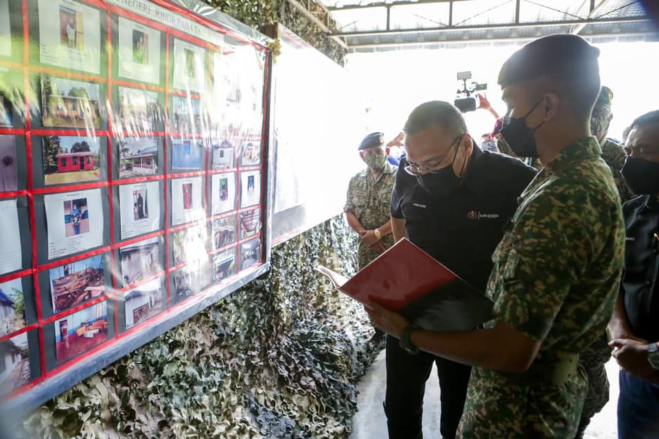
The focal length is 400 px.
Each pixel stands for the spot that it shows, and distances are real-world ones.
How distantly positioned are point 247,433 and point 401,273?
1.56m

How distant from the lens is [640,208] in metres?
1.52

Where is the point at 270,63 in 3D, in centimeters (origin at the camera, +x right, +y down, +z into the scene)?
(-33, -88, 222)

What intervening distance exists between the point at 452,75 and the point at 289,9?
295 cm

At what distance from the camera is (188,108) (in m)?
1.61

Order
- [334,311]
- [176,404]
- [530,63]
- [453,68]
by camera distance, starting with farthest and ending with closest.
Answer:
[453,68] → [334,311] → [176,404] → [530,63]

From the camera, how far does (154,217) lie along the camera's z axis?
1.48 m

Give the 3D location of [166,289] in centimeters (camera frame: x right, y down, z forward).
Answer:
(-65, 28, 157)

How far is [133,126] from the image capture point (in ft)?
4.44

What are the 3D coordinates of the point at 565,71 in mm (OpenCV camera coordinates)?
(515, -322, 865)

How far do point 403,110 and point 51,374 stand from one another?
625 centimetres

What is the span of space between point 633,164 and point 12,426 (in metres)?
2.17

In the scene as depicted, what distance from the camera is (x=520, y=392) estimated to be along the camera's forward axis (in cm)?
93

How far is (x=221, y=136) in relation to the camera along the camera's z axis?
1850 mm

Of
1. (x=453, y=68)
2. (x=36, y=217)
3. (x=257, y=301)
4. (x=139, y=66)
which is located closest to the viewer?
(x=36, y=217)

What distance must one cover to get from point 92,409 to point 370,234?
230cm

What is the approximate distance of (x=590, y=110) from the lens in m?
0.90

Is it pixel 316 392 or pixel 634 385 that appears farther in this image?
pixel 316 392

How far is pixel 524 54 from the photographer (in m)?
0.90

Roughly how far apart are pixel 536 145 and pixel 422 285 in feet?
1.43

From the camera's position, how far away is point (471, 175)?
1.59m

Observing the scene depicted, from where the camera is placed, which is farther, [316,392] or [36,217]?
[316,392]
